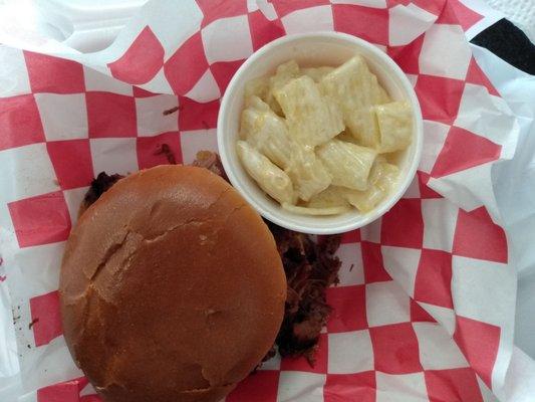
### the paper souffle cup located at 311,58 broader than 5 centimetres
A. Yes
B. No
A

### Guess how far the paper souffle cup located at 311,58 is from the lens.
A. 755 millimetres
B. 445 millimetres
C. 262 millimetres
B

